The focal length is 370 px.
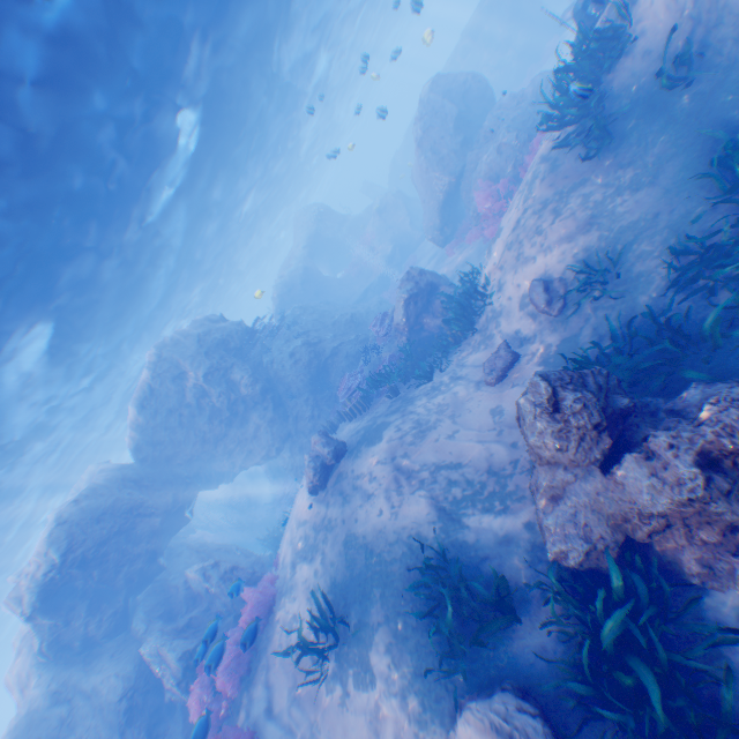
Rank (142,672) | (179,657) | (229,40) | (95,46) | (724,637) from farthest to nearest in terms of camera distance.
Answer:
(229,40), (142,672), (179,657), (95,46), (724,637)

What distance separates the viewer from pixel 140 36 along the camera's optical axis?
9766 millimetres

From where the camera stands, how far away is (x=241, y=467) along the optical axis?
1912 cm

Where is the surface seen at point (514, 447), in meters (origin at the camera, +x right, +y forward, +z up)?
(3.04, 7.76, -1.64)

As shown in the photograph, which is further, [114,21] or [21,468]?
[21,468]

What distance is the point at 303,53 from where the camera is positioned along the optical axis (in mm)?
21016

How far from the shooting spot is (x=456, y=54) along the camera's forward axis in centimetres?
3025

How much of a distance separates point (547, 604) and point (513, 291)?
7647mm

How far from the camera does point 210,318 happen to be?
18781mm

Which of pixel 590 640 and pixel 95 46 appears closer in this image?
pixel 590 640

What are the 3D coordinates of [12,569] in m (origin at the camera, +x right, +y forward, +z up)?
(-24.81, 25.66, -13.91)

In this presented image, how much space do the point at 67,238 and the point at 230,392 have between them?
787 cm

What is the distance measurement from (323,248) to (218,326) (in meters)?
18.7

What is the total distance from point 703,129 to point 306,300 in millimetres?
23894

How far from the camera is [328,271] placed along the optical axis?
37625 millimetres

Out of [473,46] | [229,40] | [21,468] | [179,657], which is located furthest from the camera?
[473,46]

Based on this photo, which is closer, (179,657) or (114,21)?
(114,21)

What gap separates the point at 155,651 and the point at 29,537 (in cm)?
2249

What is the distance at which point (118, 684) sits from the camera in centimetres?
1075

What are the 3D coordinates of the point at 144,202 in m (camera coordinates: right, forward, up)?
(-8.87, 14.59, 6.59)

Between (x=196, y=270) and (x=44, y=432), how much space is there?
1316 cm

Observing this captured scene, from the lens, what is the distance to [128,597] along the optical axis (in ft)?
42.5

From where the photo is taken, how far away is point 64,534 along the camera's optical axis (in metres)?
11.5
